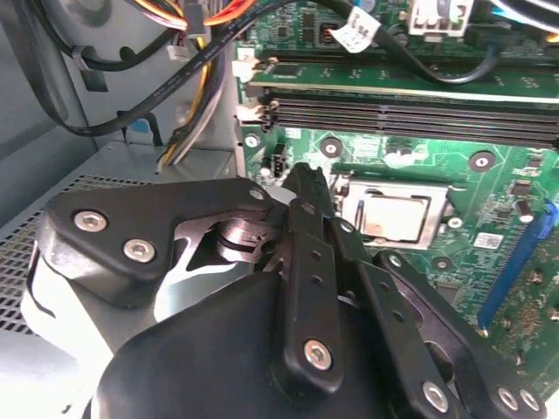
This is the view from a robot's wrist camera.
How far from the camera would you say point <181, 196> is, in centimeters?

From the lens, point <181, 196> is about 9.4 cm away.

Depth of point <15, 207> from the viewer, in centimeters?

The camera is separated from point <15, 207> by 18.4 cm.

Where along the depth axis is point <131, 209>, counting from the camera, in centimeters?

Seen from the camera, point <131, 209> lies at a depth of 8.1 cm.

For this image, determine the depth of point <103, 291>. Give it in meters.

From where the picture was taken, point <103, 291> is about 0.069 m away.

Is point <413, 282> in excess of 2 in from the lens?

yes

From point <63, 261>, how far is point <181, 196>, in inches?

A straight line from point <63, 261> to point <181, 196> would be 1.3 in long.

